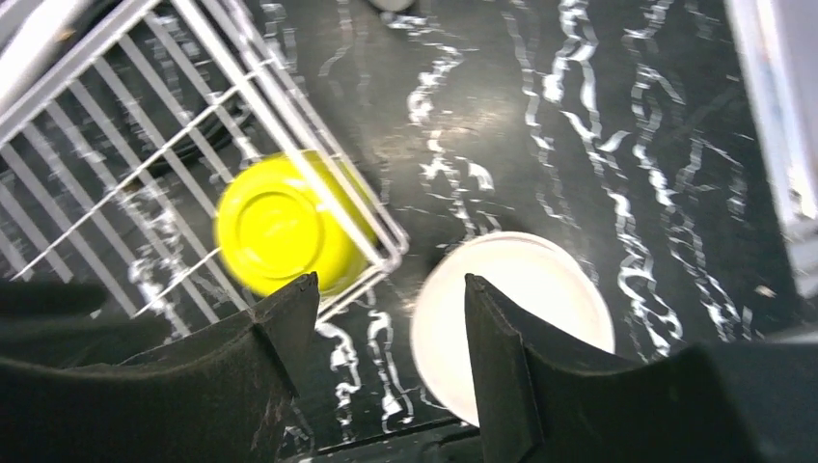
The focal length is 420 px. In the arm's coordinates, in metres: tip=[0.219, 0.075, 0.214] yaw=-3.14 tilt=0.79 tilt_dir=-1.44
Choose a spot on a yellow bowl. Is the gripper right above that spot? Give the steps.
Yellow bowl: pixel (282, 238)
Where the gripper would land: (428, 235)
Offset right in the image ≈ -0.085 m
Offset up in the image ≈ 0.005 m
Image right, in the arm's axes = (cos(yaw), sin(yaw)) = (cos(-3.14), sin(-3.14)) = (-1.000, -0.002)
Image up, in the arm's axes = (-sin(yaw), cos(yaw)) = (0.002, -1.000)
Move = offset right × image right + offset up × image up = -0.085 × (-1.000, -0.002) + 0.005 × (0.002, -1.000) = (0.085, -0.005) m
Target = tip + move = (0.219, 0.075) + (0.085, -0.005) = (0.304, 0.070) m
Length of the move = √(0.085² + (-0.005)²) = 0.085 m
Lined up (within 0.02 m)? 0.085 ≥ 0.02, so no
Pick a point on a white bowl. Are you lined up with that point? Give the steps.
White bowl: pixel (524, 264)
Where the gripper would land: (428, 235)
Offset right in the image ≈ 0.064 m
Offset up in the image ≈ -0.008 m
Image right, in the arm's axes = (cos(yaw), sin(yaw)) = (cos(-3.14), sin(-3.14)) = (-1.000, -0.002)
Image up, in the arm's axes = (-sin(yaw), cos(yaw)) = (0.002, -1.000)
Move = offset right × image right + offset up × image up = 0.064 × (-1.000, -0.002) + (-0.008) × (0.002, -1.000) = (-0.064, 0.008) m
Target = tip + move = (0.219, 0.075) + (-0.064, 0.008) = (0.155, 0.083) m
Length of the move = √((-0.064)² + 0.008²) = 0.064 m
Lined up (within 0.02 m)? 0.064 ≥ 0.02, so no
